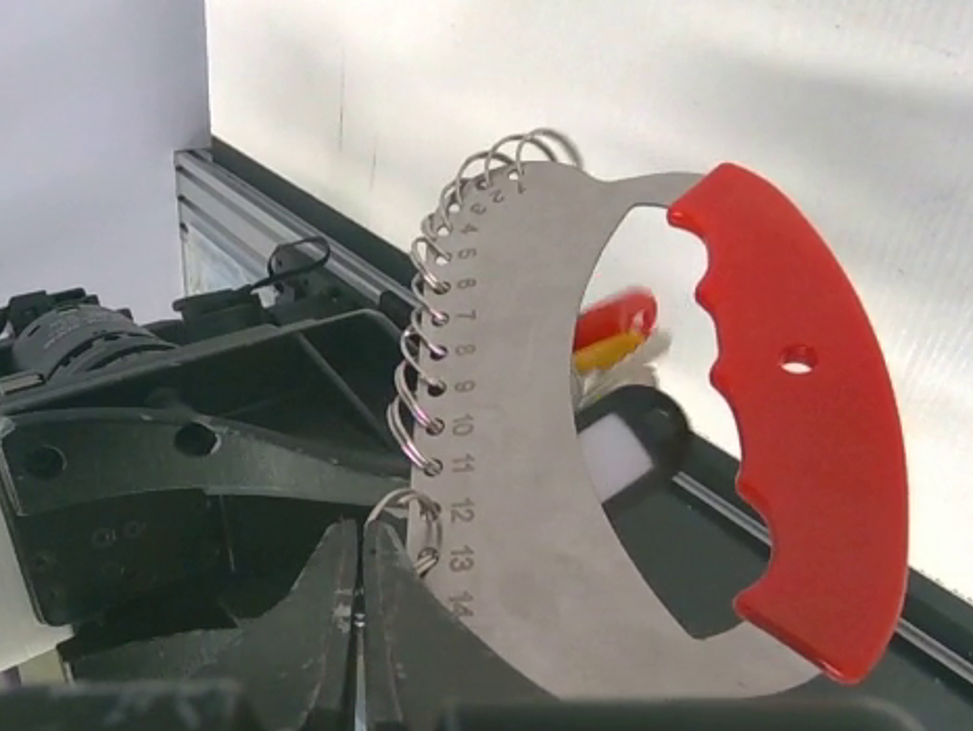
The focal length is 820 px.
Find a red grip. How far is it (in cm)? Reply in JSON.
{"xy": [800, 370], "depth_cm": 17.1}
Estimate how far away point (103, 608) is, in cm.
20.9
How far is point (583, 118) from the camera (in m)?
0.384
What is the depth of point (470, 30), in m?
0.428
